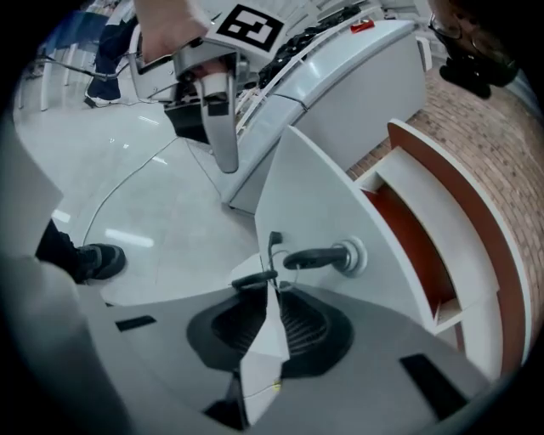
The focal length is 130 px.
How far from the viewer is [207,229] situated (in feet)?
2.075

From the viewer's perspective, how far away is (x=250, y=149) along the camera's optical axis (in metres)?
0.620

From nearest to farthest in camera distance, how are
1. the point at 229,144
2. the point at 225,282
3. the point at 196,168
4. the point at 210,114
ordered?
the point at 210,114 < the point at 229,144 < the point at 225,282 < the point at 196,168

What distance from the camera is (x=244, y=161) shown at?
25.26 inches

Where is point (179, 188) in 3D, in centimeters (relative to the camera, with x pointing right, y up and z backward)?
(-55.4, 17.4, -64.8)

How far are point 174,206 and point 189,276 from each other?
37.1cm

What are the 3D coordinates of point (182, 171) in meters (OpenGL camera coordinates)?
(-0.611, 0.312, -0.724)

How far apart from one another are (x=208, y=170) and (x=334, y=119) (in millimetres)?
901

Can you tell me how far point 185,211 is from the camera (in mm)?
600

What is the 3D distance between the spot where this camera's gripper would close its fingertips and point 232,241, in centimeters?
63.3

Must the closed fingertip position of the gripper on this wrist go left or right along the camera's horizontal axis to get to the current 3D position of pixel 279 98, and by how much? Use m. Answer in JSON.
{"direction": "right", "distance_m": 0.037}

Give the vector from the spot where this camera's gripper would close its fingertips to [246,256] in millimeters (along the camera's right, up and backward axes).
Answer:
(-144, -164, -592)

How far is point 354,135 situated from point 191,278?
1037mm

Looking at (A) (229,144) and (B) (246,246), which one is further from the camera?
(B) (246,246)

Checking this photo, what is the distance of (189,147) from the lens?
89.7 centimetres

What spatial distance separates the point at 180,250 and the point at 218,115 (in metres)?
0.579

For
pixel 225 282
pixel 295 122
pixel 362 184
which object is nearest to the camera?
pixel 362 184

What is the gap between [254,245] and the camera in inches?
30.85

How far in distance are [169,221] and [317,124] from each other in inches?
32.14

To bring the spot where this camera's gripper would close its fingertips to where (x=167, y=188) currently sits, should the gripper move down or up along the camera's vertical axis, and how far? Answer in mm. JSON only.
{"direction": "up", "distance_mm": 218}

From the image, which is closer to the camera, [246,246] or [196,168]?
[246,246]

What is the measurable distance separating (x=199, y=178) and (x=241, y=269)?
0.696 meters

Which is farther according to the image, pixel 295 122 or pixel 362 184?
pixel 295 122

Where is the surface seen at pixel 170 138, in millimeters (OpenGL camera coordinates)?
(-865, 668, -797)

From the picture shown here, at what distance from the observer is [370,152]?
2.319 feet

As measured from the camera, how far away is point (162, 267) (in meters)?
0.394

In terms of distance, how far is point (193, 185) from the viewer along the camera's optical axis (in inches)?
28.62
